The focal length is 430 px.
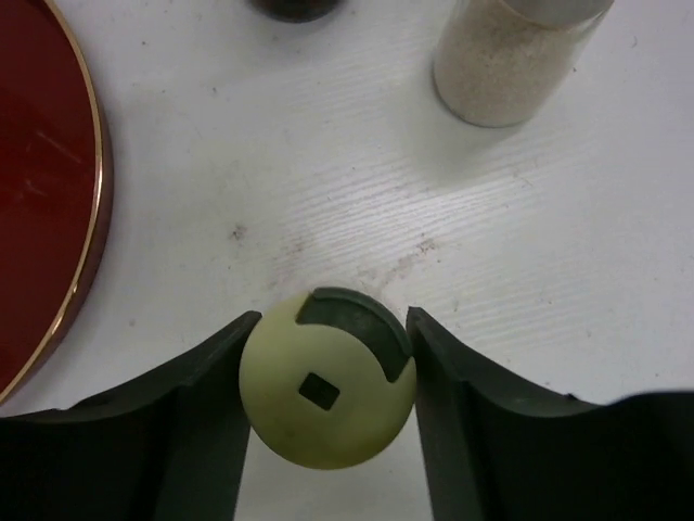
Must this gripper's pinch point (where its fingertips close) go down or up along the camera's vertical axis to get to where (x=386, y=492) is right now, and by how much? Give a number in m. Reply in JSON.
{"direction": "down", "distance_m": 0.091}

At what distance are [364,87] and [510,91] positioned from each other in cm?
7.7

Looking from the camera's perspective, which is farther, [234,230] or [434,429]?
[234,230]

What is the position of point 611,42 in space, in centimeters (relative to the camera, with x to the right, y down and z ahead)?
(14.4, -12.2, 23.2)

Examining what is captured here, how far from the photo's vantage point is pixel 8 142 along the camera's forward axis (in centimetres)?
22.3

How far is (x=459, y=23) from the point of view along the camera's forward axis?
186mm

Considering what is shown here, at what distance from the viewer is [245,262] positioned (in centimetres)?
21.9

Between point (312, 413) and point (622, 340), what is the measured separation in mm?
184

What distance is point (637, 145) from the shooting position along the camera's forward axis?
225 millimetres

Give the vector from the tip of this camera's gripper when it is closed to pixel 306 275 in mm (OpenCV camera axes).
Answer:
(-17, -14, 69)

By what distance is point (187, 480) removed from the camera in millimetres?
81

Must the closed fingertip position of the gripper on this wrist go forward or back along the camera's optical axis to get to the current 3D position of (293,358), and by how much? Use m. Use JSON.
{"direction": "back", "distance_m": 0.046}

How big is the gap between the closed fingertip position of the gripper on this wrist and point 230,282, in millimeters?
89

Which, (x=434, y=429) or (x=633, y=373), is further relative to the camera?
(x=633, y=373)

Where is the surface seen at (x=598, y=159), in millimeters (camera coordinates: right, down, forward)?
(133, -56, 225)

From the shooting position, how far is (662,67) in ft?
0.755

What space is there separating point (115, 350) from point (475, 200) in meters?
0.200

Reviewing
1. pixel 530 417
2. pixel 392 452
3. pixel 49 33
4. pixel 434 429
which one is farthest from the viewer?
pixel 49 33

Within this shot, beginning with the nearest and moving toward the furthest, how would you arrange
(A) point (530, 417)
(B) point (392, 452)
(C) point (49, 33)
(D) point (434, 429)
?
1. (A) point (530, 417)
2. (D) point (434, 429)
3. (B) point (392, 452)
4. (C) point (49, 33)

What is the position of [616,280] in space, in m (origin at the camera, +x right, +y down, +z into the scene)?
(0.137, 0.008, 0.217)

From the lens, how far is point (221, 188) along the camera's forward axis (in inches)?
8.81

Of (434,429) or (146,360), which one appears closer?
(434,429)

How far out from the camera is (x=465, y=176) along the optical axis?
0.734ft

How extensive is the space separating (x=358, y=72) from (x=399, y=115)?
33 mm

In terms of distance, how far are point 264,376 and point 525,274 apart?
16.0cm

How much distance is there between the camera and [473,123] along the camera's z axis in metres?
0.222

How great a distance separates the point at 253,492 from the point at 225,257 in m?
0.116
